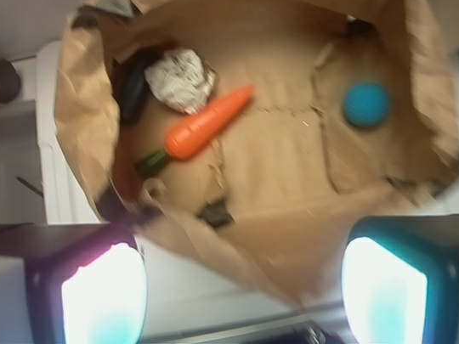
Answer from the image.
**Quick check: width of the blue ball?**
About 3.9 cm across.

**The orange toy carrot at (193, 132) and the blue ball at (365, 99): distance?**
My estimate is 15.7 cm.

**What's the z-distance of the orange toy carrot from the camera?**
That's 25.5 cm.

